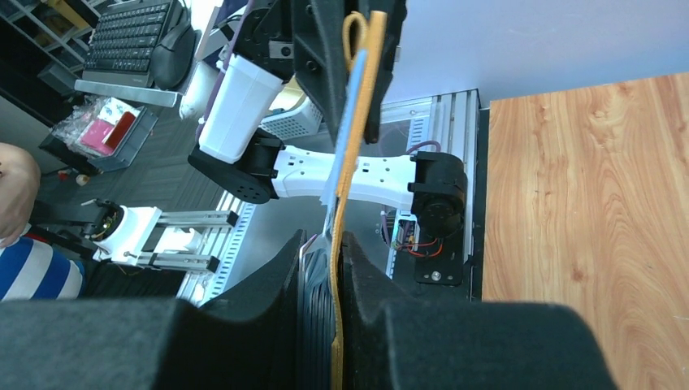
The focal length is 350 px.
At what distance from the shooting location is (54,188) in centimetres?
364.3

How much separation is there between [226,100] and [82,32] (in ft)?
15.622

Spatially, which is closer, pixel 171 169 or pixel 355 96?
pixel 355 96

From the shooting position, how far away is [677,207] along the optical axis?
0.442m

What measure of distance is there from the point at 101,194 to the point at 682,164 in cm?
366.0

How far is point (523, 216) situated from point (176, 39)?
0.556 meters

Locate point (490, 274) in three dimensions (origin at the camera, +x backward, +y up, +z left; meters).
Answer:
(-0.494, -0.115, -0.212)

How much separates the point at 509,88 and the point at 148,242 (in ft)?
2.933

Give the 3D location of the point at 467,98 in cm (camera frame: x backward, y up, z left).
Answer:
(-70.0, 18.9, -25.4)

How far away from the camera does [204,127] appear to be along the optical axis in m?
0.409

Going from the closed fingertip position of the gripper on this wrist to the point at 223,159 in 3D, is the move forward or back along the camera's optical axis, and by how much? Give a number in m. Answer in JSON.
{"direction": "forward", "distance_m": 0.290}

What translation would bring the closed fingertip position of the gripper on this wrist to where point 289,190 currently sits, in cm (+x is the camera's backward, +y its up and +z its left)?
(-34.0, 2.3, 6.6)

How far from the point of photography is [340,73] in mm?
149

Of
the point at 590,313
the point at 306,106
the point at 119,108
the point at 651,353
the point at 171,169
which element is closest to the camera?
the point at 651,353

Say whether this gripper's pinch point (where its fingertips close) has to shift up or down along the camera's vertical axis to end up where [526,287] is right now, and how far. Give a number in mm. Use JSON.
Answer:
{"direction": "down", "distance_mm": 107}

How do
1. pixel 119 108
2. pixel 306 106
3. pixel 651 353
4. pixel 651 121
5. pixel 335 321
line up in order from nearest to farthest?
pixel 335 321 → pixel 651 353 → pixel 651 121 → pixel 306 106 → pixel 119 108

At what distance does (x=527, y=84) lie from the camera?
656 mm

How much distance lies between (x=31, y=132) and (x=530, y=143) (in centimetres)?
431.1

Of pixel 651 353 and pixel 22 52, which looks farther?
pixel 22 52

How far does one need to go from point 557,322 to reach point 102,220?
0.982 metres

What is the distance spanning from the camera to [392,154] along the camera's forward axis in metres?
0.704

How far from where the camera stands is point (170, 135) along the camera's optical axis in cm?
311.3

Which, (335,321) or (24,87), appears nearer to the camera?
(335,321)

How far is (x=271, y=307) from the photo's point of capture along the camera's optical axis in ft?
0.233

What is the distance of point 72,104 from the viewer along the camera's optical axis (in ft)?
11.642

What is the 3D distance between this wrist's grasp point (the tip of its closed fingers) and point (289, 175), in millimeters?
331

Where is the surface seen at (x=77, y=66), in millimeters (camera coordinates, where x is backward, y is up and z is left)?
(-3948, 1447, 3011)
